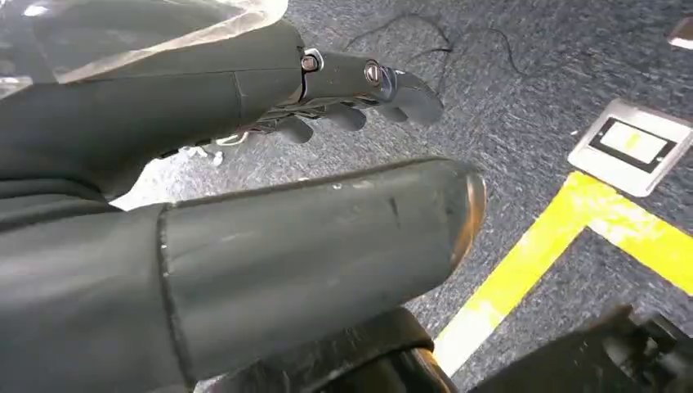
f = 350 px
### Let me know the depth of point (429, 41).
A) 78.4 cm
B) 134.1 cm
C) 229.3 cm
A

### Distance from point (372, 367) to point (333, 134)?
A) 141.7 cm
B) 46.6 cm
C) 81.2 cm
C

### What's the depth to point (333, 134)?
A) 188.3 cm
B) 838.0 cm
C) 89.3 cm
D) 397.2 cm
C

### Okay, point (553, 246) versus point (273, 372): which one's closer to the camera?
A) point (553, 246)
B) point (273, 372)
B

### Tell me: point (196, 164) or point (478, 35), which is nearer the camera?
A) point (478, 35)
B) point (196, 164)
A

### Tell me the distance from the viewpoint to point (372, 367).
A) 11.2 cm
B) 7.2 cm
A

